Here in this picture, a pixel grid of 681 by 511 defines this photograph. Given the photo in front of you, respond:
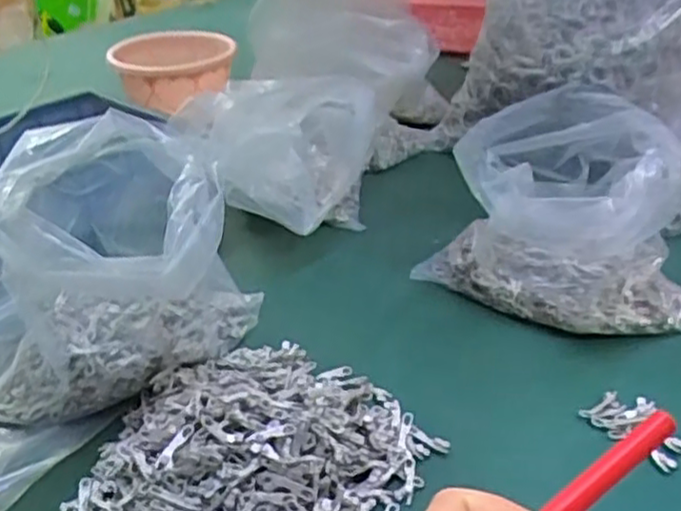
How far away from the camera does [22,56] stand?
3.559ft

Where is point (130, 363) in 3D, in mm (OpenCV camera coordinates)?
(-128, 66, 431)

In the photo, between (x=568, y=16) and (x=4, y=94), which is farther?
(x=4, y=94)

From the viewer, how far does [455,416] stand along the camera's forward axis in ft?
1.417

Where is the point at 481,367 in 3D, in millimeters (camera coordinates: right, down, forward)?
(92, 73, 472)

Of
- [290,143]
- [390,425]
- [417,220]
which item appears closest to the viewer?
[390,425]

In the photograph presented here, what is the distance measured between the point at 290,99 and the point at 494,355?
0.278 m

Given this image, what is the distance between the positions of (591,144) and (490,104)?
0.165m

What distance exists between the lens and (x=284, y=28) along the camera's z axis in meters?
0.685

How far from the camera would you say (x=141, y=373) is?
17.18 inches

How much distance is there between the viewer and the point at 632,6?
60.0cm

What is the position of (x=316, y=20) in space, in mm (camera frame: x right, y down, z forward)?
(-21, -210, 638)

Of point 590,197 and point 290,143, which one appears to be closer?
point 590,197

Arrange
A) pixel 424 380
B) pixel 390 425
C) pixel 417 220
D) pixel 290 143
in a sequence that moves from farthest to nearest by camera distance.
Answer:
pixel 417 220
pixel 290 143
pixel 424 380
pixel 390 425

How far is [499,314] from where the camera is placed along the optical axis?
0.518 m

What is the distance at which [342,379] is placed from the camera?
463 millimetres

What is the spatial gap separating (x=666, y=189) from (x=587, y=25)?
0.686ft

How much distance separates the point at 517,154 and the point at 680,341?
16.9cm

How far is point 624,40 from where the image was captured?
1.902 feet

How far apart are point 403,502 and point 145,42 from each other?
2.121 feet

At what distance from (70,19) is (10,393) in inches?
98.50

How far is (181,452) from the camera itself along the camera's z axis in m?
0.380

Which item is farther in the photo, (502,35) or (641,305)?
(502,35)
